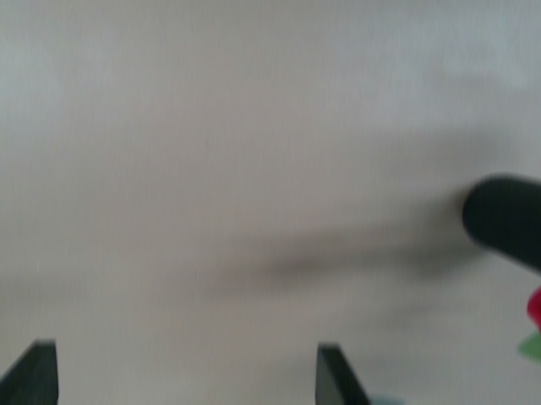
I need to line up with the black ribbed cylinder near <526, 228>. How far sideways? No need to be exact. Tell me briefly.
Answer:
Best guess: 0.33 m right.
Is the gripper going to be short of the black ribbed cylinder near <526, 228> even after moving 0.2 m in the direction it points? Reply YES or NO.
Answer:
YES
